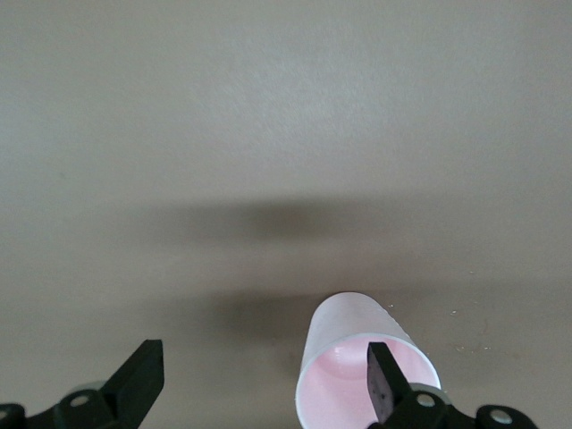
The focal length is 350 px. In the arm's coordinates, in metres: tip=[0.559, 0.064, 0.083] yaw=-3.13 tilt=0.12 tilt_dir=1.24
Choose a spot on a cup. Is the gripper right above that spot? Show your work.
Cup: pixel (349, 407)
Spot straight below the gripper: (279, 277)
Error right in the image ≈ 0.045 m
Error up in the image ≈ -0.070 m
Image right, in the arm's axes = (cos(yaw), sin(yaw)) = (cos(-3.13), sin(-3.13)) = (-1.000, -0.012)
Image up, in the arm's axes = (-sin(yaw), cos(yaw)) = (0.012, -1.000)
Move = error right · image right + error up · image up = 0.045 · (-1.000, -0.012) + (-0.070) · (0.012, -1.000) = (-0.046, 0.069) m
New position = tip + move = (0.559, 0.064) + (-0.046, 0.069) = (0.513, 0.133) m
Distance to move = √((-0.046)² + 0.069²) = 0.083 m
Lined up (within 0.02 m)? 0.083 ≥ 0.02, so no
